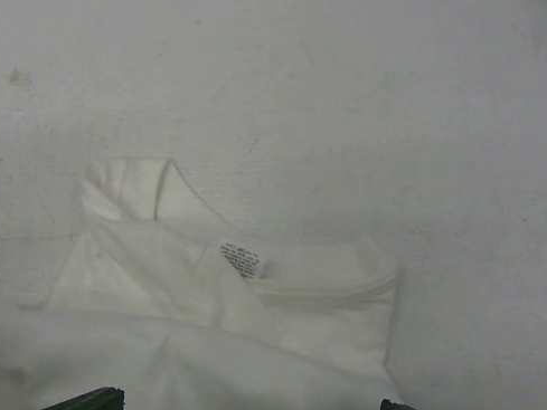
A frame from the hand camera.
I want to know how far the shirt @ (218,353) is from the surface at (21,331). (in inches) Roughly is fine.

~4 in

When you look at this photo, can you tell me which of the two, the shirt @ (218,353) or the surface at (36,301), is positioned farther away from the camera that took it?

the surface at (36,301)

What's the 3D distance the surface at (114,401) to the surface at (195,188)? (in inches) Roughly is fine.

~7 in

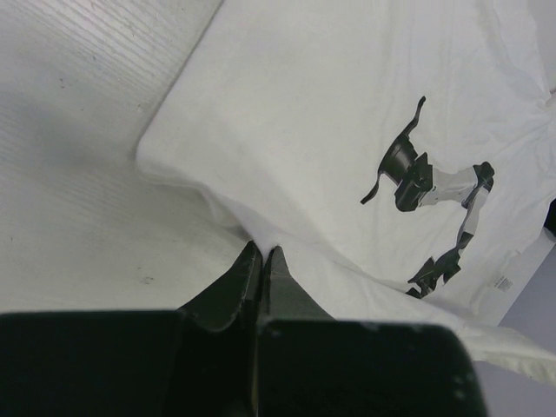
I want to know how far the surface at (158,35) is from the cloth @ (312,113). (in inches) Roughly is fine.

~5 in

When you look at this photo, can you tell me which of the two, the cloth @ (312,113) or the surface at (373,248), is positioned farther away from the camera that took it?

the surface at (373,248)

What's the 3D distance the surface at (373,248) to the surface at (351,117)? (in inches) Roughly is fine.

~6 in

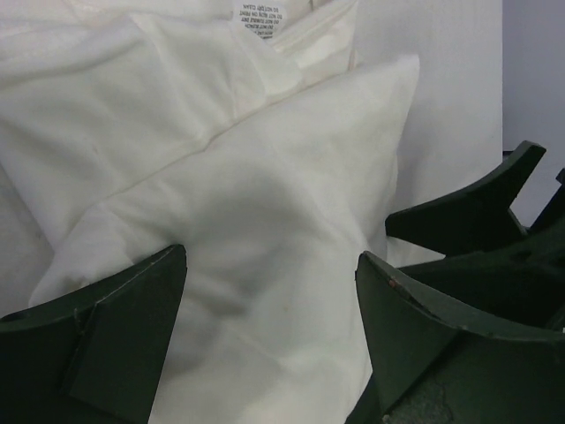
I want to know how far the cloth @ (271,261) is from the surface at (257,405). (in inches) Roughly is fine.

~3 in

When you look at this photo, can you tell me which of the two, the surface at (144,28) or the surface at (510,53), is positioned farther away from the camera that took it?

the surface at (510,53)

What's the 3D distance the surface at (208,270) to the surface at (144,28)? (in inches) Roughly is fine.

~4 in

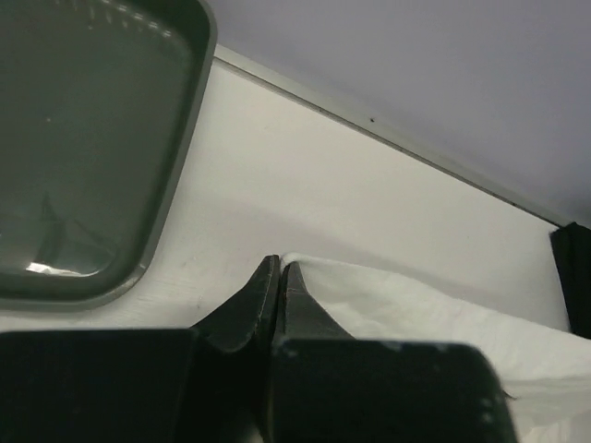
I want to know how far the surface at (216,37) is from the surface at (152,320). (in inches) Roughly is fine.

~11 in

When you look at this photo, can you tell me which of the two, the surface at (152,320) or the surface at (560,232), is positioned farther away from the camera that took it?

the surface at (560,232)

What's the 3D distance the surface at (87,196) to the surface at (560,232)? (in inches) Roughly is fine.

~29 in

